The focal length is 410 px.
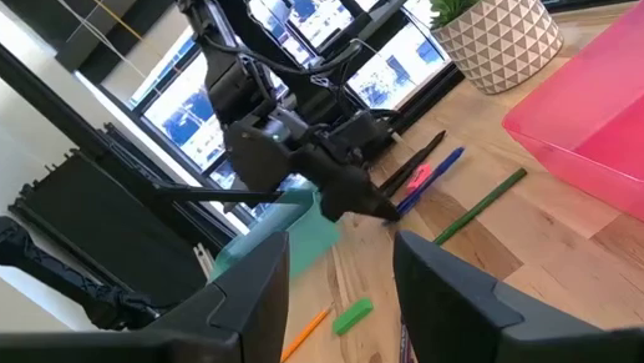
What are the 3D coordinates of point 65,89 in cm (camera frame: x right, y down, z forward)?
(-210.7, -75.7, 322.2)

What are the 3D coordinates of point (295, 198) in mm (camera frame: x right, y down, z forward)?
(-50, 33, 768)

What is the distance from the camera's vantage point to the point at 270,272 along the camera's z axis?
0.257 ft

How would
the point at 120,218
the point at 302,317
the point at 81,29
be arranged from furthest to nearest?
1. the point at 81,29
2. the point at 120,218
3. the point at 302,317

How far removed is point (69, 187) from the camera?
8.634 feet

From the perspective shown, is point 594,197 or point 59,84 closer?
point 594,197

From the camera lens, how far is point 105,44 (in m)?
3.266

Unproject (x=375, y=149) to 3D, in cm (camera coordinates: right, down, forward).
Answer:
(10.1, -6.2, 77.6)

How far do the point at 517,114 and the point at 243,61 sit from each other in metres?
0.298

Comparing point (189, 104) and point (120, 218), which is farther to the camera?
point (189, 104)

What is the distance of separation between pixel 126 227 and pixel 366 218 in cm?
243.9

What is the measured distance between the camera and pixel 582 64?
367 mm

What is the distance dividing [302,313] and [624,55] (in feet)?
1.444

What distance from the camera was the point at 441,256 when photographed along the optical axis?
9.0 centimetres

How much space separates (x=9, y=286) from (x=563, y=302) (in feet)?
8.550

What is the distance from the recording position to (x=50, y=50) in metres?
3.212

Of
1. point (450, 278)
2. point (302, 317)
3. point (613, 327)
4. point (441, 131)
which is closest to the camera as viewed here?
point (450, 278)

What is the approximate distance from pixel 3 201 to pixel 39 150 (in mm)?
545

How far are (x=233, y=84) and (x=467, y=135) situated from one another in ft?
1.069

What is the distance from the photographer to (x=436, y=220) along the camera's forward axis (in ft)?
1.530

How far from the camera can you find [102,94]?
3.415m

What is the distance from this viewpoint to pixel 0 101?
2938 millimetres

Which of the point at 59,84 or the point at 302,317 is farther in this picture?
the point at 59,84
